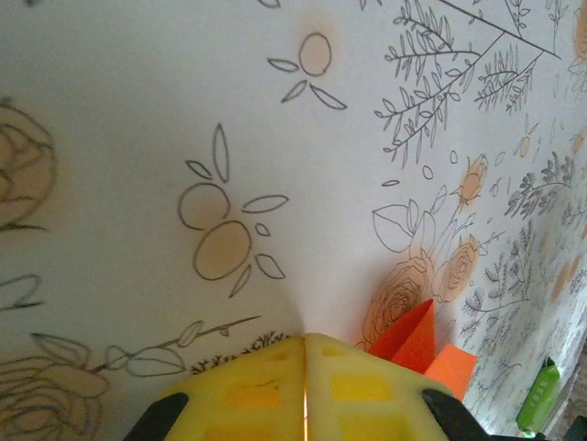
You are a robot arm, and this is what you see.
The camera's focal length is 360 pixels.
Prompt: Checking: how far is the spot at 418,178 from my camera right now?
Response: 4.3 inches

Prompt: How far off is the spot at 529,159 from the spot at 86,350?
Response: 7.4 inches

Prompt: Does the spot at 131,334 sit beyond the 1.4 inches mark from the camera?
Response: Yes

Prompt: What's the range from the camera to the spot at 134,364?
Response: 2.5 inches

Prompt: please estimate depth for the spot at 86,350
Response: 2.3 inches

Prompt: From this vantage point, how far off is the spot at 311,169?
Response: 3.1 inches

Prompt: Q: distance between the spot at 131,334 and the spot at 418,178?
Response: 3.4 inches

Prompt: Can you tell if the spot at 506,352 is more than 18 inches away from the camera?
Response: No

